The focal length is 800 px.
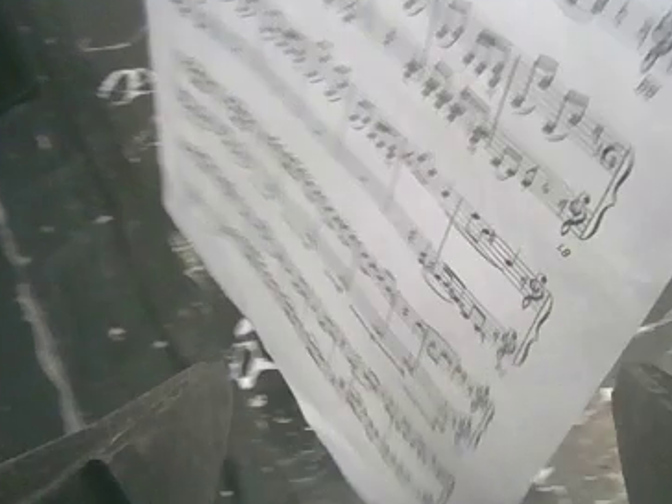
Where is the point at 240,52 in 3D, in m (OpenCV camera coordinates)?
(-0.028, -0.060, 0.247)

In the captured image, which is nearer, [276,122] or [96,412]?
[276,122]

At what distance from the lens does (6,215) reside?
0.547 meters

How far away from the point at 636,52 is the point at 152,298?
397 mm

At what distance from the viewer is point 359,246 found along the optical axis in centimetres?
23.2

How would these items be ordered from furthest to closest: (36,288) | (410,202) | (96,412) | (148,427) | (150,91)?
(150,91) → (36,288) → (96,412) → (410,202) → (148,427)

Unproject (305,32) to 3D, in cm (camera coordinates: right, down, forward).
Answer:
(-0.8, -6.0, 22.2)

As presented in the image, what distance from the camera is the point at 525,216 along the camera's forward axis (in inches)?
7.28

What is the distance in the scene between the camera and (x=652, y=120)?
0.157m

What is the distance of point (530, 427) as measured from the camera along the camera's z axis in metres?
0.199

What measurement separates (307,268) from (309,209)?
0.79 inches

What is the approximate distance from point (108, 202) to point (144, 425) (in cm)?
44.8

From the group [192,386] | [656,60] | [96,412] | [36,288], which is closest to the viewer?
[192,386]

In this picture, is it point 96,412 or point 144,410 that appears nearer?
point 144,410

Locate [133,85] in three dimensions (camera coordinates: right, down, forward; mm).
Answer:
(-134, -112, 563)

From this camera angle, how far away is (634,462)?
0.129 meters

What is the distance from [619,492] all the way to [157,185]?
1.106 ft

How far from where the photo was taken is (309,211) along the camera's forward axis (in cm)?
24.7

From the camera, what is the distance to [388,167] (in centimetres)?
21.4

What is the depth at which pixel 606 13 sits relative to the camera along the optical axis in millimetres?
157

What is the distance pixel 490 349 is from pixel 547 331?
0.064 ft

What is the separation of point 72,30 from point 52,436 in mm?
286

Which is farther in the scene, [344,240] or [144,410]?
[344,240]
